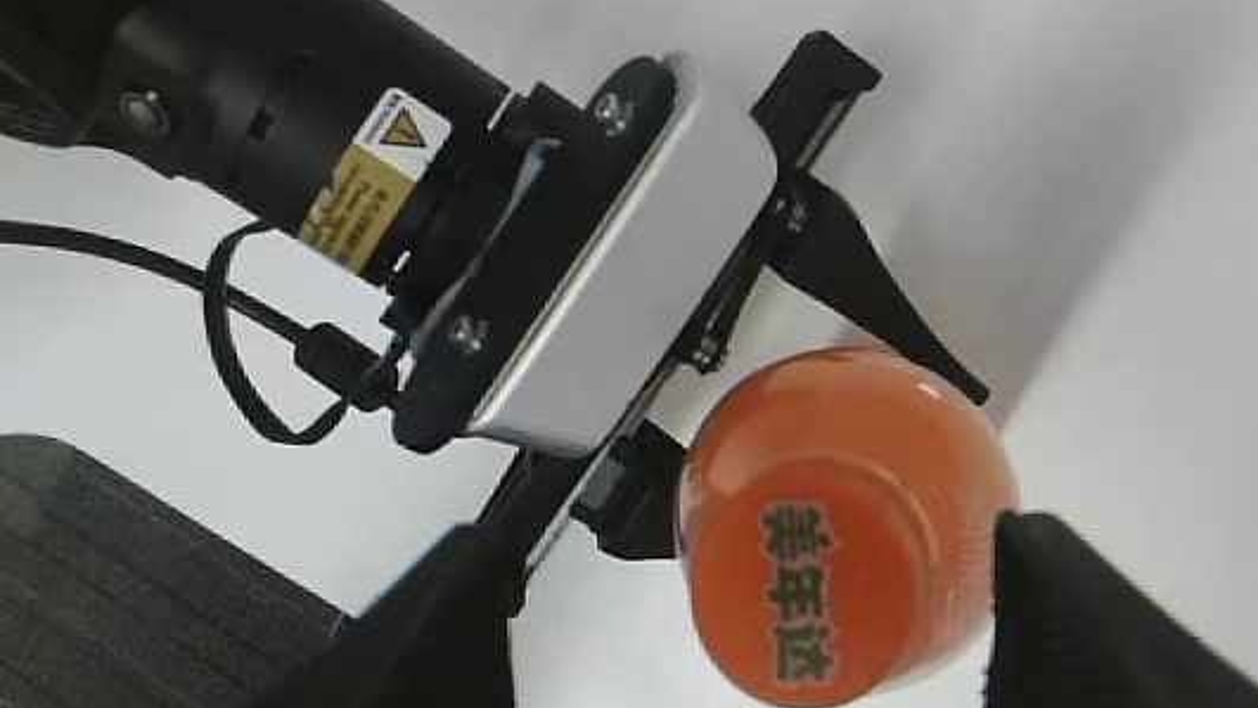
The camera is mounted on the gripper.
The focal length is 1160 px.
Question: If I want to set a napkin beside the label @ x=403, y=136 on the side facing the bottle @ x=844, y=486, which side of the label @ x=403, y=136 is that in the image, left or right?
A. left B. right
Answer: B. right

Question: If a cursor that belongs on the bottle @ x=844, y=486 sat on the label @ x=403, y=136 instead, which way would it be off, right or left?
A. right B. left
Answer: B. left

